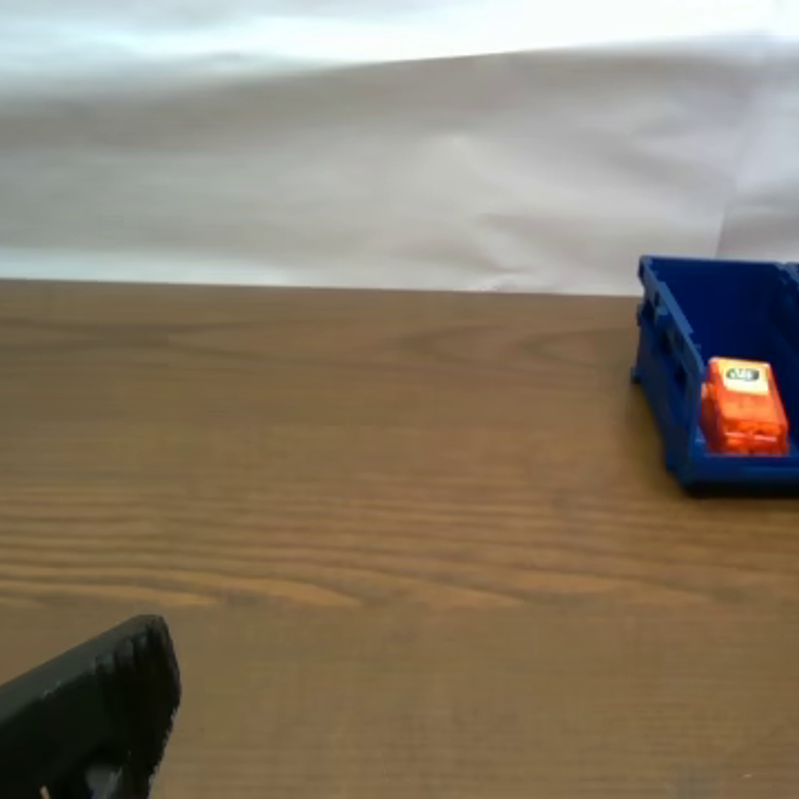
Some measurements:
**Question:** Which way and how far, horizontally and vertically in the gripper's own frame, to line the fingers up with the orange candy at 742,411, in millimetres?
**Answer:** The gripper should go 109 mm right and 106 mm down.

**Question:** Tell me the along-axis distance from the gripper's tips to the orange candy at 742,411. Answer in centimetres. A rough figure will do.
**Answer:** Approx. 29 cm.

